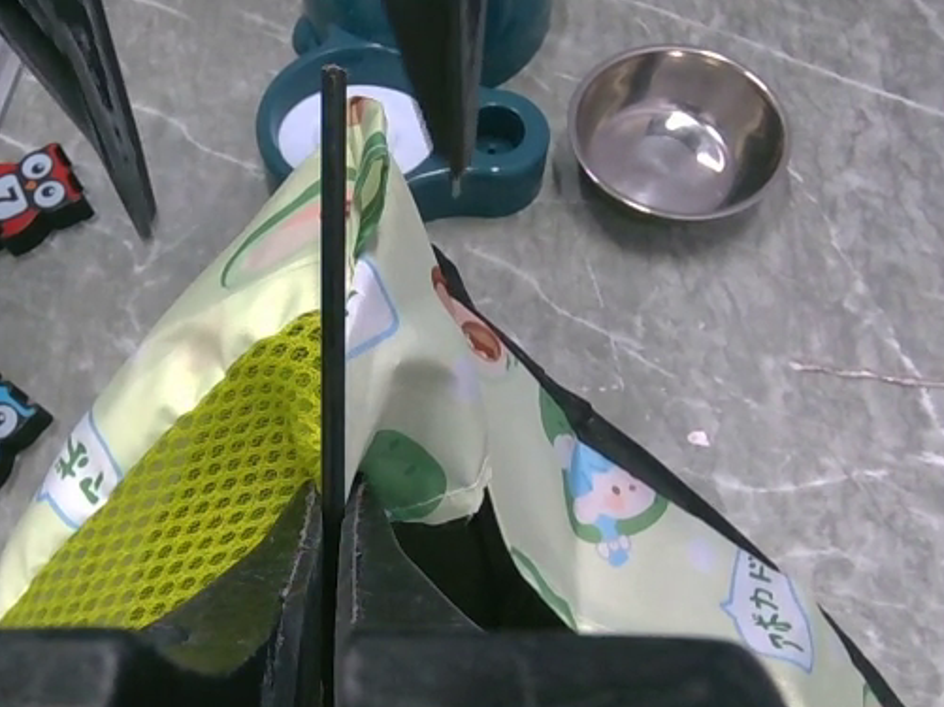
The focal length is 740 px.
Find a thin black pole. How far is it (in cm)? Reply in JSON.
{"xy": [332, 76], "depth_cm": 11.0}
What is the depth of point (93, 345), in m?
0.414
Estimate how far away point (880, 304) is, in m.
0.396
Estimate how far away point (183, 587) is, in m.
0.150
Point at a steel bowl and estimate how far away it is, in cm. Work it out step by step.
Location: (679, 132)
Endpoints: (569, 133), (786, 133)
Apparent size = 786 − 569 = 217 px
Actual size ≈ 11.6 cm
Distance from the camera = focal length × actual size ÷ apparent size = 740 × 11.6 ÷ 217 = 39.6 cm
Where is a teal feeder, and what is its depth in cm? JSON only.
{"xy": [504, 178], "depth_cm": 40.1}
